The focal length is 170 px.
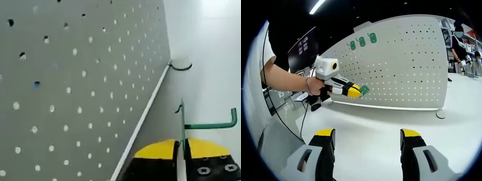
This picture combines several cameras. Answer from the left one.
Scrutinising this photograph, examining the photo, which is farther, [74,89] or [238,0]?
[238,0]

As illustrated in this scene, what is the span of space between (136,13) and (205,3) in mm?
773

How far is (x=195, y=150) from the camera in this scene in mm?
84

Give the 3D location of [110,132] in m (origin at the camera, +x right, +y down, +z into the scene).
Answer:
(-0.015, 0.055, 0.230)

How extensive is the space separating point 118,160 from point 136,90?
11.6 cm

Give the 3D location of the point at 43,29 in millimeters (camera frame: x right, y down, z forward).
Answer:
(-67, -45, 128)

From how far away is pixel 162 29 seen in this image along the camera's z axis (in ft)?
1.17

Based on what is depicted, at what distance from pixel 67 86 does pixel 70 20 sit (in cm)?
6.0

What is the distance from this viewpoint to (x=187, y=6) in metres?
0.79

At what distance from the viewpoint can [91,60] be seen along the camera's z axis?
0.606ft

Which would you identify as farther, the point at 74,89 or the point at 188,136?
the point at 188,136

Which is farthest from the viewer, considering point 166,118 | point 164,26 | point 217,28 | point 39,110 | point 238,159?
point 217,28

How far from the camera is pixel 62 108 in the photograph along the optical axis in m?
0.16

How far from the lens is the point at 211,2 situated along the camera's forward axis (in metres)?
0.77

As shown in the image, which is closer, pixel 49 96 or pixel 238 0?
pixel 49 96

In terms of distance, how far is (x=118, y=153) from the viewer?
0.25m

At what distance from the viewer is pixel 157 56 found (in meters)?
0.35

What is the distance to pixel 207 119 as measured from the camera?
26.6cm

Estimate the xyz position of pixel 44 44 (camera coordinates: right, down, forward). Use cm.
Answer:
(-6.6, -3.3, 13.2)

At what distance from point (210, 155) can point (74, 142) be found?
0.452 feet

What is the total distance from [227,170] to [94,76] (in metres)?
0.16

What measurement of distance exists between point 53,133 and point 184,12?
78.9 cm

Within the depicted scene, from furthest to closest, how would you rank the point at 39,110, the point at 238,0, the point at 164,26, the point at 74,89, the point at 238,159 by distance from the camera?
the point at 238,0 → the point at 164,26 → the point at 238,159 → the point at 74,89 → the point at 39,110
